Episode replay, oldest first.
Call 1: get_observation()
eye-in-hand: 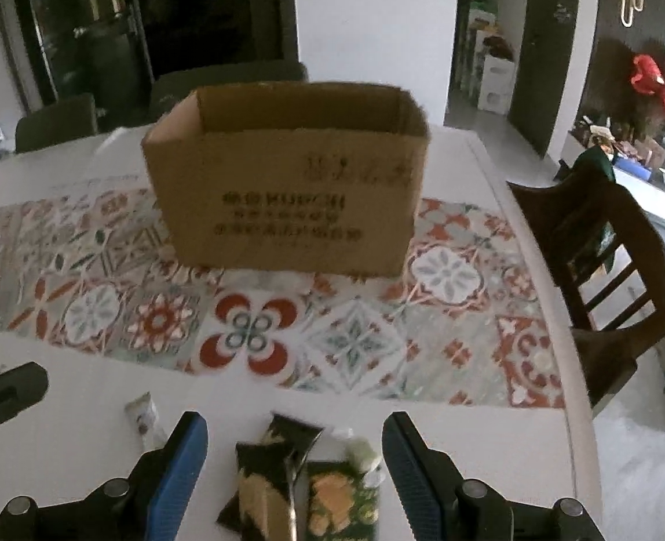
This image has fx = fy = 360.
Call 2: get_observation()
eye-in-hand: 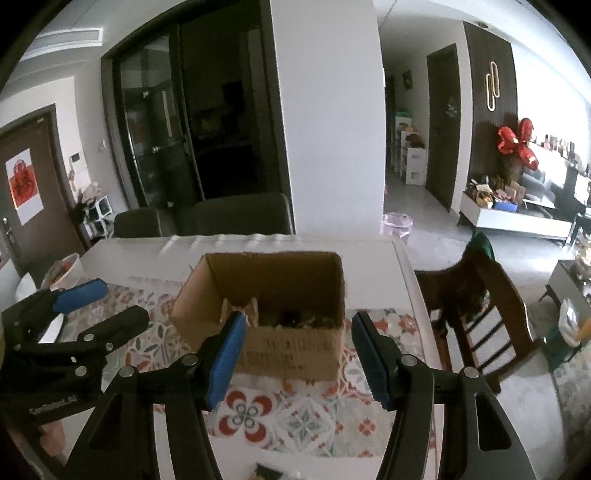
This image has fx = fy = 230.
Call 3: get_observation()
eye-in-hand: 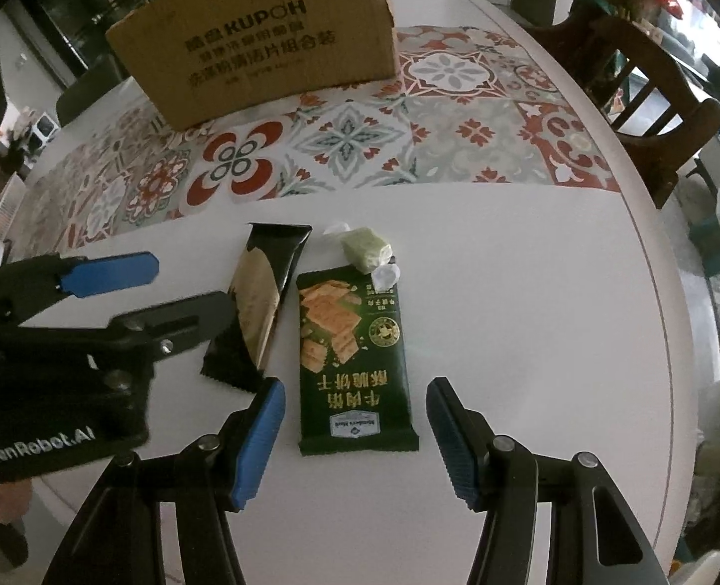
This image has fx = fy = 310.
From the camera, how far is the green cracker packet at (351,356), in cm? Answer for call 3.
It's roughly 13.0 centimeters from the lens.
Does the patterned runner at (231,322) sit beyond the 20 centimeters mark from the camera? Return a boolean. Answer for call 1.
true
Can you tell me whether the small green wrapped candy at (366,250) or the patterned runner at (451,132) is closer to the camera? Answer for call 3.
The small green wrapped candy.
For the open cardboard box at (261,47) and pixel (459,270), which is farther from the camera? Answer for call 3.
The open cardboard box at (261,47) is further away.
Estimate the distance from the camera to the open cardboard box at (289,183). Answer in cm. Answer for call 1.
That's 27.6 centimeters.
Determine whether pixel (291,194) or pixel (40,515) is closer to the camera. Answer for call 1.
It's pixel (40,515).
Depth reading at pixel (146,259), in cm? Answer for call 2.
About 67.2 centimeters.
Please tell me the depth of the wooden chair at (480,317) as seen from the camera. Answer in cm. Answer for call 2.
The wooden chair at (480,317) sits about 40.2 centimeters away.
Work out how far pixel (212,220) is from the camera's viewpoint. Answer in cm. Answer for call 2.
Looks like 75.6 centimeters.
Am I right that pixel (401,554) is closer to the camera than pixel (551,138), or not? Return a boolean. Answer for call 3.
true
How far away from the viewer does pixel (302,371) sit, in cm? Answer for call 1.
27.3 centimeters.
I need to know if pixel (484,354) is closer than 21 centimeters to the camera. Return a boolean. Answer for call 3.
true
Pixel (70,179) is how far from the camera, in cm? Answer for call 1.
I'd say 54.4 centimeters.
